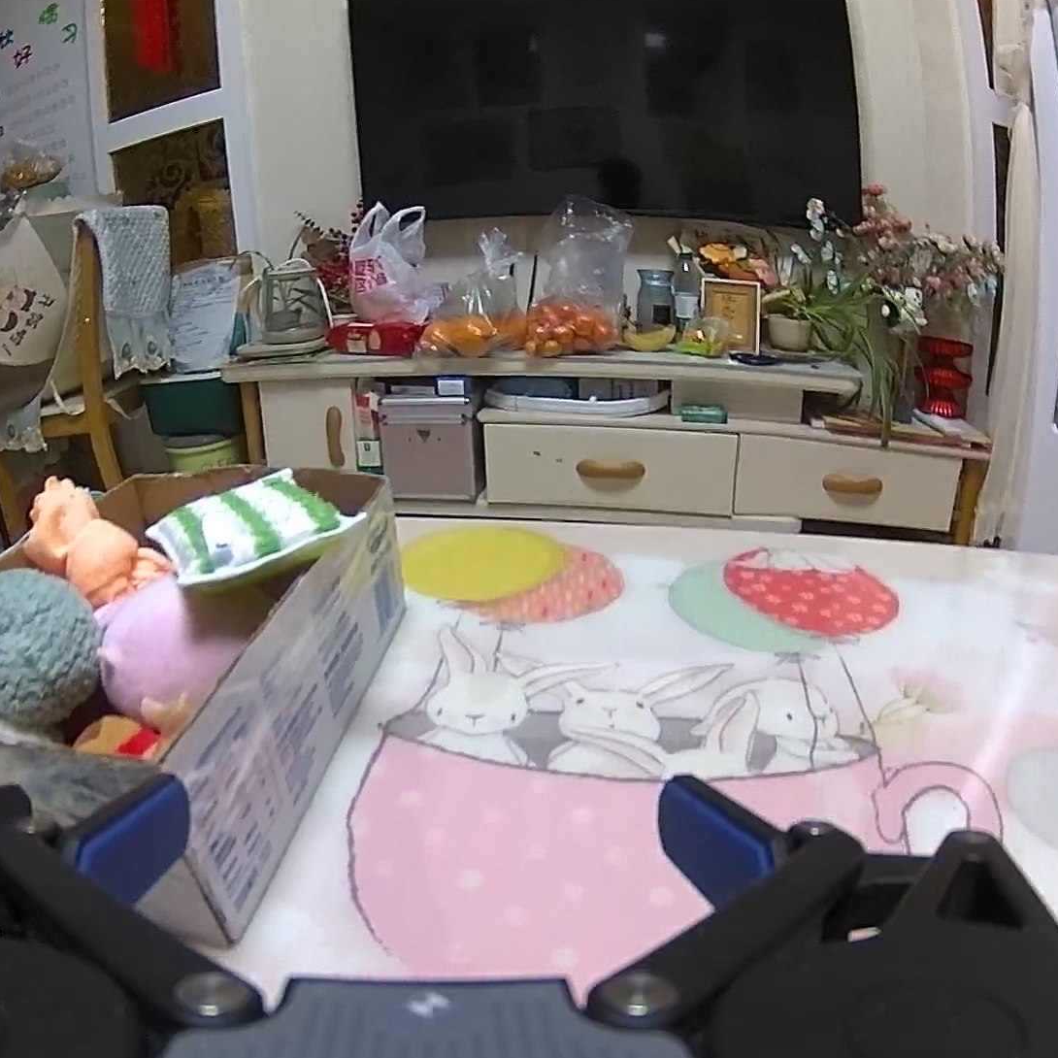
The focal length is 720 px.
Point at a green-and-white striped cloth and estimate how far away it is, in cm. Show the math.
Location: (249, 524)
Endpoints: (171, 560), (331, 502)
Apparent span = √((331 - 171)² + (560 - 502)²) = 170 px
Actual span ≈ 8.2 cm
Depth = focal length · actual span / apparent span = 720 · 8.2 / 170 = 34.7 cm
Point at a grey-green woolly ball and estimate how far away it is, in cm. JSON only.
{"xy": [21, 650], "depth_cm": 29.2}
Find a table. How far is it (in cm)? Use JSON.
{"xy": [725, 709], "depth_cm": 37.2}
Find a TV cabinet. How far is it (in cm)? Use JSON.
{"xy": [628, 437], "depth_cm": 133.2}
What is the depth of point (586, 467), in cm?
136.6
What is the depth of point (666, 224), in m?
1.35
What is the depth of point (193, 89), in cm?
140.2
